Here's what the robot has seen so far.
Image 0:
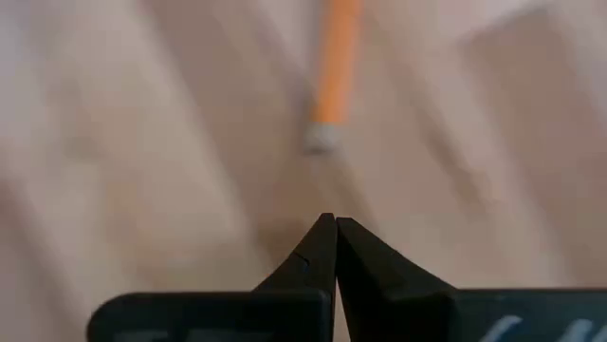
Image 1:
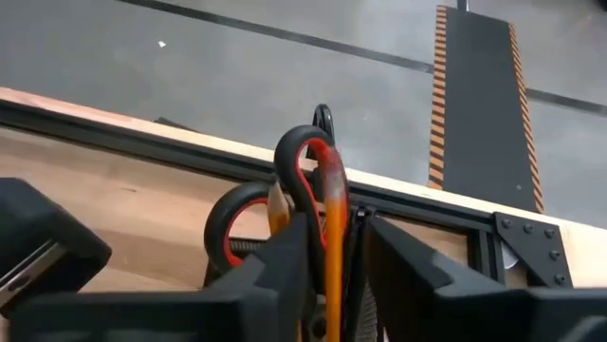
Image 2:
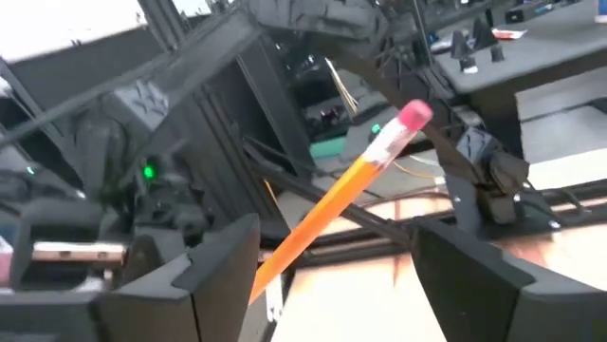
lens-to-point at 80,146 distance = 220 mm
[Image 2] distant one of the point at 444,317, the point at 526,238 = the point at 526,238
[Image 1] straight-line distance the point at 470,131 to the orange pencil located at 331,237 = 1402 mm
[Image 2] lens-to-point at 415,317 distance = 399 mm
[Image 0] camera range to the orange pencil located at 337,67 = 113 mm
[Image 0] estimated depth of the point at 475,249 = 112 mm
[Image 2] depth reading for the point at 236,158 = 497 mm
